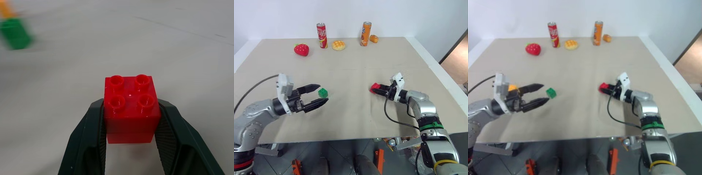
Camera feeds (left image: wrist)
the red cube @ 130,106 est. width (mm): 29
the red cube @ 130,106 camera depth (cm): 7.8
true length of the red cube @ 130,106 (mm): 42
